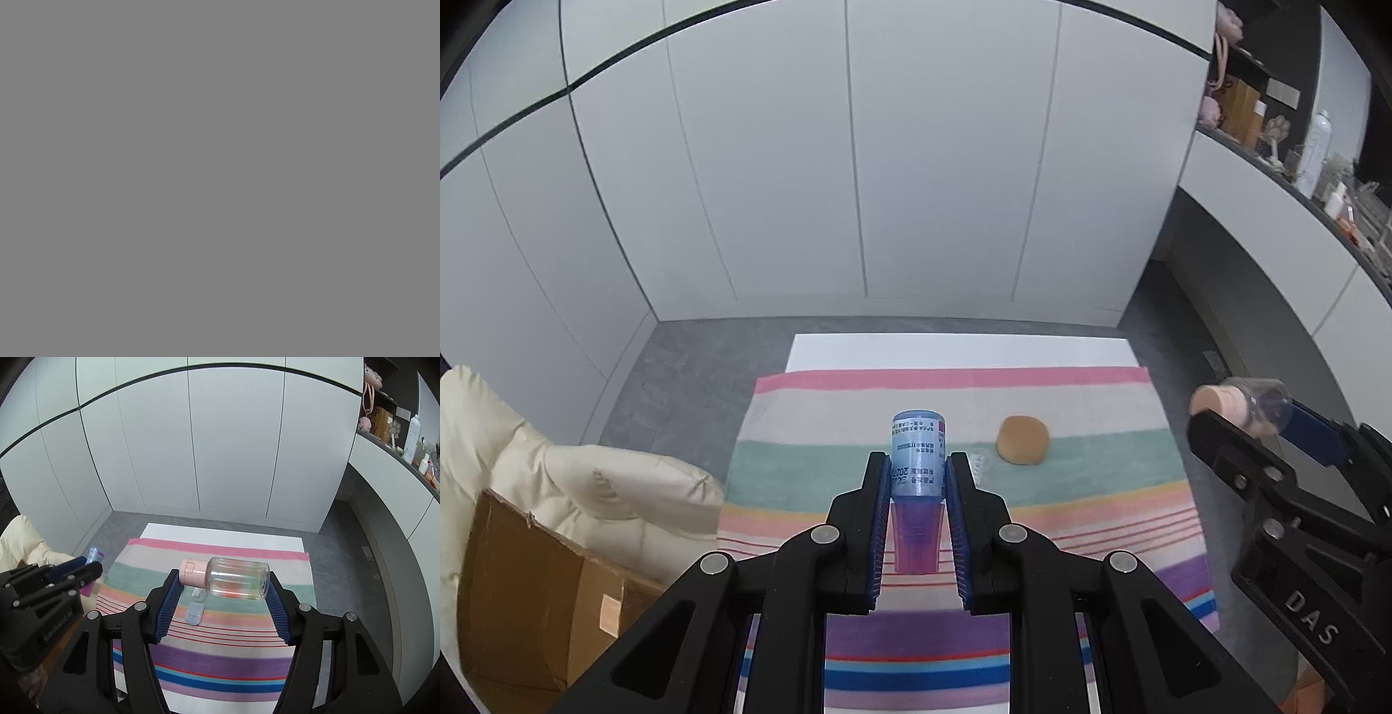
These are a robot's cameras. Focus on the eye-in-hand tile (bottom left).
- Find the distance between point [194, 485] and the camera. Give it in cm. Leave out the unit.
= 105.6
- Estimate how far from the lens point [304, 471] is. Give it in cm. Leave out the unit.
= 84.0
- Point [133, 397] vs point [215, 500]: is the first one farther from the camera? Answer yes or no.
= No.
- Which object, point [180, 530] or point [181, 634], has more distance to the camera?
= point [180, 530]
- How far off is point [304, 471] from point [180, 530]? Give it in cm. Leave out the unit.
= 75.2
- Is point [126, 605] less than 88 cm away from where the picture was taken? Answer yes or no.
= Yes.
